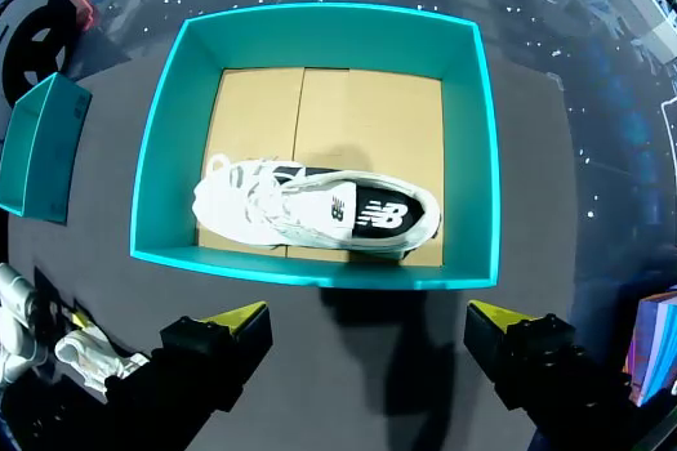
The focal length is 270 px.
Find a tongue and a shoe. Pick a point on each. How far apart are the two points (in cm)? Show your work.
Tongue: pixel (324, 209), depth ≈ 26.2 cm
Shoe: pixel (263, 202), depth ≈ 27.2 cm
Difference across the image ≈ 6.7 cm
Depth difference = 27.2 - 26.2 = 1.0 cm
Distance = sqrt(difference across the image^2 + depth difference^2) = sqrt(6.7^2 + 1.0^2) = 6.8 cm
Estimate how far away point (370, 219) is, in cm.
31.2
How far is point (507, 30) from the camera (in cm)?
42.5
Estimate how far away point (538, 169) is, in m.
0.397
